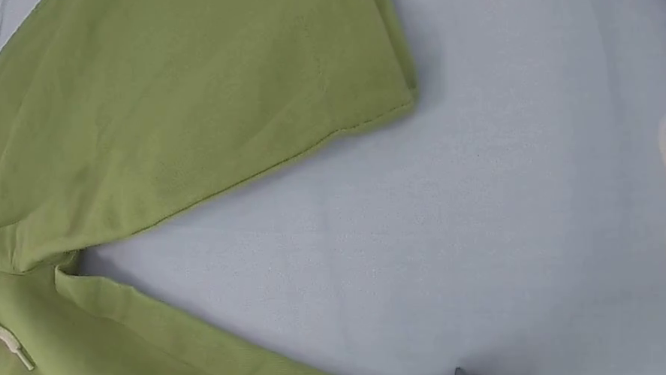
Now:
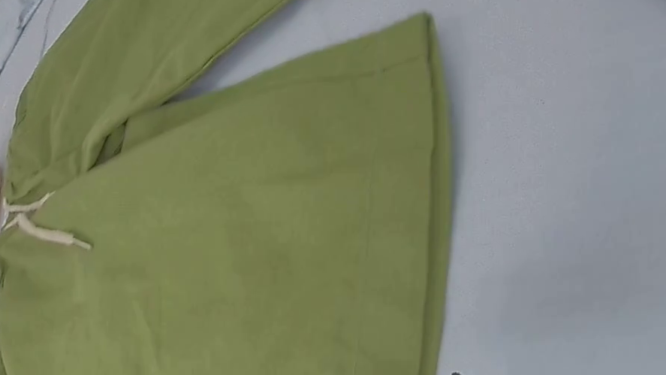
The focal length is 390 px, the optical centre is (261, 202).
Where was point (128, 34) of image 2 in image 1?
[74, 84]
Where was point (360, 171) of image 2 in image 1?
out of view
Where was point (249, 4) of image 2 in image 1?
[227, 128]
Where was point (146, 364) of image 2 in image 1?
out of view
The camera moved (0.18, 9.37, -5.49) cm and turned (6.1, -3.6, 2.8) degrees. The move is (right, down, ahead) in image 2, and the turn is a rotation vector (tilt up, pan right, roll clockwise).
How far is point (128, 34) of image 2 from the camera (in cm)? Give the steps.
Match in image 1: (74, 84)
Lens distortion: too large to triangulate
Estimated depth ≈ 29.8 cm
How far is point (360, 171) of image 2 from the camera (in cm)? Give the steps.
Match in image 1: out of view, so can't triangulate
Estimated depth ≈ 13.7 cm
